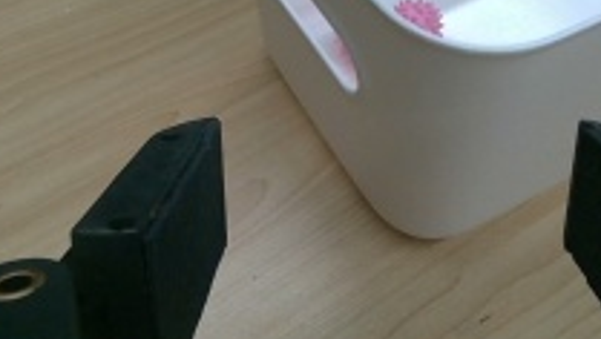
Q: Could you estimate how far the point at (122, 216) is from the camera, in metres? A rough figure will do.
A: 0.07 metres
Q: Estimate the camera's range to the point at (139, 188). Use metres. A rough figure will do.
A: 0.08 metres
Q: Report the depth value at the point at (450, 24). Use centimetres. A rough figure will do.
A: 35 centimetres
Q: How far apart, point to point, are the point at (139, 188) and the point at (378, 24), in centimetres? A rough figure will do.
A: 12 centimetres
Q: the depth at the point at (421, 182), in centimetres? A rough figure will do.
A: 24 centimetres
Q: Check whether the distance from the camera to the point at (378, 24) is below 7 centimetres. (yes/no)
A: No
